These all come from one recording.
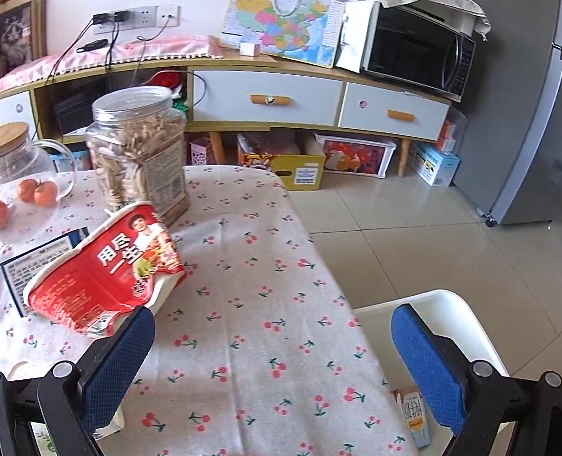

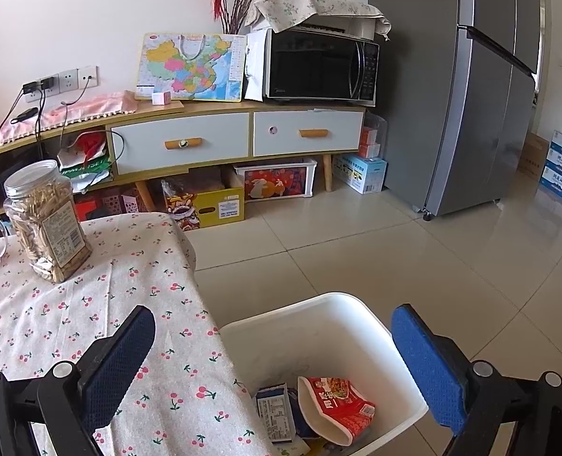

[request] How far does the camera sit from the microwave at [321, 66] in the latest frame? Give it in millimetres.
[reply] Approximately 905 mm
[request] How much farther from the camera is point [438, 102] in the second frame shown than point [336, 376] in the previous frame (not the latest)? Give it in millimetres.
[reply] 712 mm
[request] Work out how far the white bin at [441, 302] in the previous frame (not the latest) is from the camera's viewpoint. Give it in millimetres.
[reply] Approximately 365 mm
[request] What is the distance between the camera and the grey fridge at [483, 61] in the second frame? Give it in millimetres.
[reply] Approximately 769 mm
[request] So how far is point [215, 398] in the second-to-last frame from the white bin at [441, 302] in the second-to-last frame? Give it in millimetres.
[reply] Approximately 331 mm
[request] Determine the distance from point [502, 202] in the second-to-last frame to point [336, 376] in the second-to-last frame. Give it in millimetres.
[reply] Approximately 1131 mm
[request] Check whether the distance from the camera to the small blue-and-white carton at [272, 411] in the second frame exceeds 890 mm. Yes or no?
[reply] No
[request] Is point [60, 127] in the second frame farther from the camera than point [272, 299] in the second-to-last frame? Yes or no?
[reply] Yes
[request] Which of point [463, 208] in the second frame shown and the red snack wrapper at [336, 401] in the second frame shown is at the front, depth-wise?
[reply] The red snack wrapper at [336, 401] in the second frame shown
